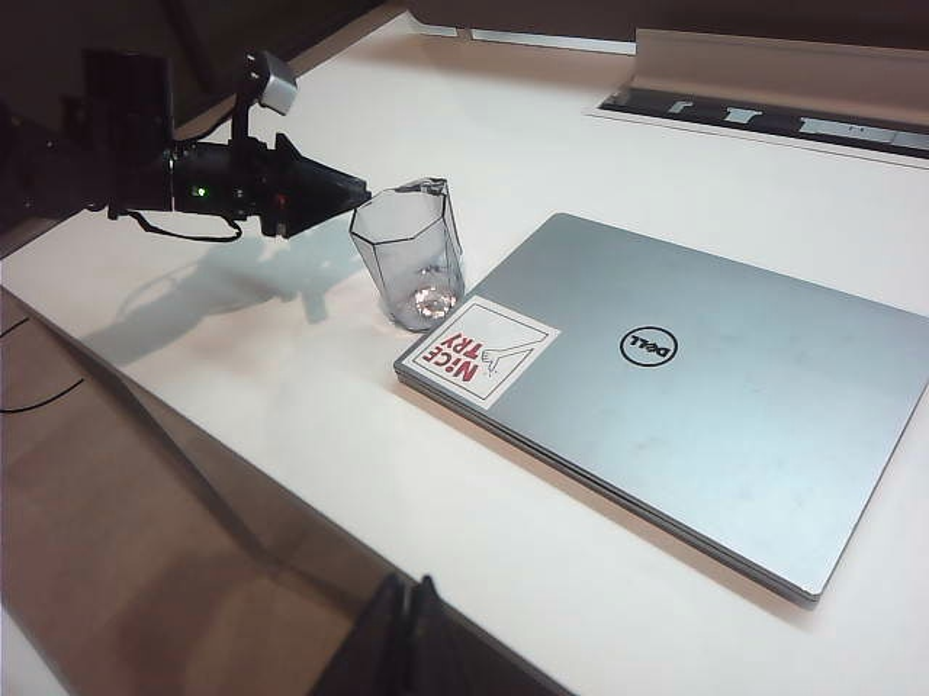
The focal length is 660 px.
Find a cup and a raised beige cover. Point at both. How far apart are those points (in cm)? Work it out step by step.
Cup: at (412, 263), depth ≈ 51.9 cm
Raised beige cover: at (770, 97), depth ≈ 72.8 cm
Offset in the image plane ≈ 42.7 cm
Depth offset = 72.8 - 51.9 = 20.9 cm
Straight-line distance = √(offset in the image plane² + depth offset²) = √(42.7² + 20.9²) = 47.5 cm
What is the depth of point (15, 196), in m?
0.441
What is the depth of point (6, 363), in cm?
205.5
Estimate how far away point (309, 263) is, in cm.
67.6
